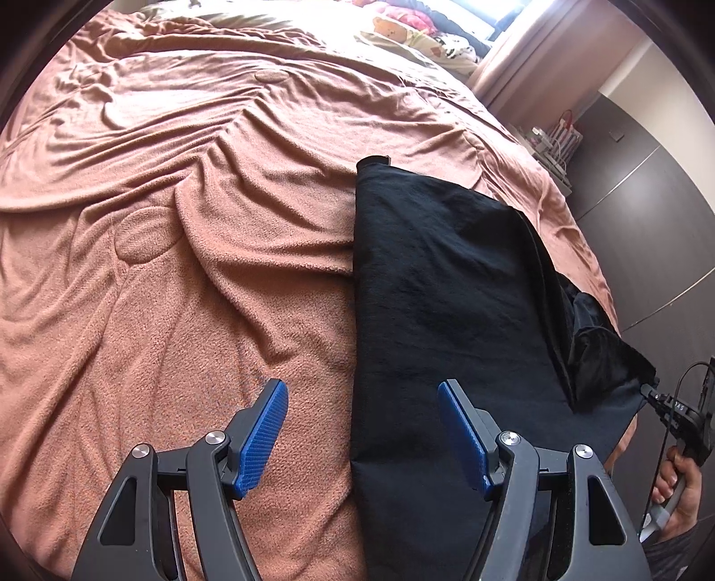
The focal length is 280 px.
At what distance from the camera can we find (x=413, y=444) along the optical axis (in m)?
0.14

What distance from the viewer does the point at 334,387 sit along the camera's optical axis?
0.16 m

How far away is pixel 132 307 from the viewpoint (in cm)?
12.6

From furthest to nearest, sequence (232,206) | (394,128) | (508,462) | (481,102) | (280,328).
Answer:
(481,102) → (394,128) → (232,206) → (280,328) → (508,462)

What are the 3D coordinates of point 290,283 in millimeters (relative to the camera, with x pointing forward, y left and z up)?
(178, 45, 18)

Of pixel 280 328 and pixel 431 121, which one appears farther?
pixel 431 121

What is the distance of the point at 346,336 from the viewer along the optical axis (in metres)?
0.18

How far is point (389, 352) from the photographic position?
156 millimetres

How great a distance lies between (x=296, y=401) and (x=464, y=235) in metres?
0.18

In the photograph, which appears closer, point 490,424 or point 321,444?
point 490,424

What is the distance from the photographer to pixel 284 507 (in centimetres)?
11.3

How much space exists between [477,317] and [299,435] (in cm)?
14.4

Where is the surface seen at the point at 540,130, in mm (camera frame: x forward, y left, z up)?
(982, -963, 954)

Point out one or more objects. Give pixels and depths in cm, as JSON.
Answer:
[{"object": "brown bedspread", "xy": [179, 224], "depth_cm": 16.3}, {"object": "black pants", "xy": [447, 286], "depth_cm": 18.5}]

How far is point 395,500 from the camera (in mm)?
117

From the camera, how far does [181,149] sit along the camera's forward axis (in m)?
0.19

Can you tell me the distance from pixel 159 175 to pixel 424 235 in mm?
232

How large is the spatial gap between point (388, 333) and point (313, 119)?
0.31m
